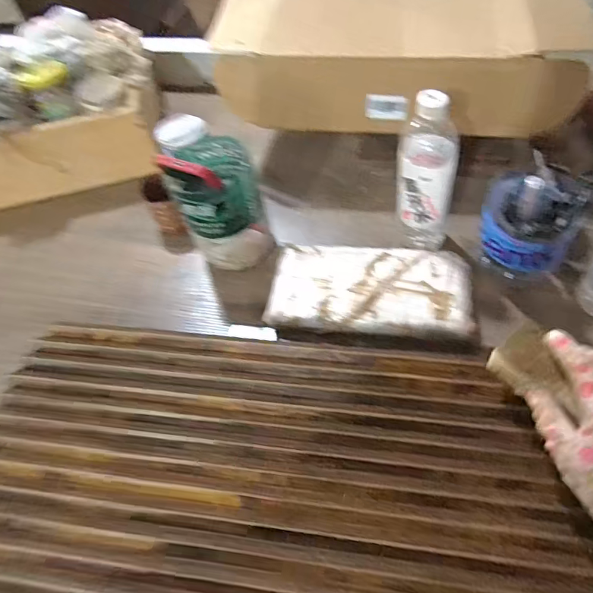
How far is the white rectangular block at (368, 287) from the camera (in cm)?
53.7
